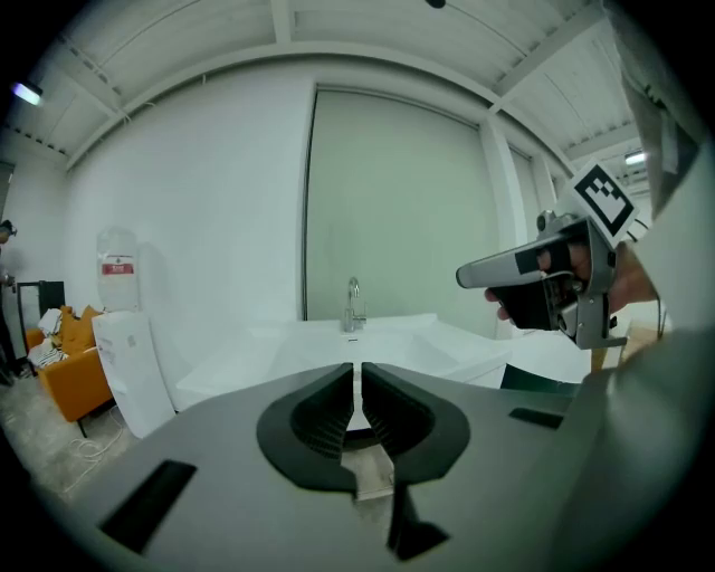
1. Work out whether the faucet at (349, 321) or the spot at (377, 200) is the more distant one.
The spot at (377, 200)
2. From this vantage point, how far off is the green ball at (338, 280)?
Green ball not found
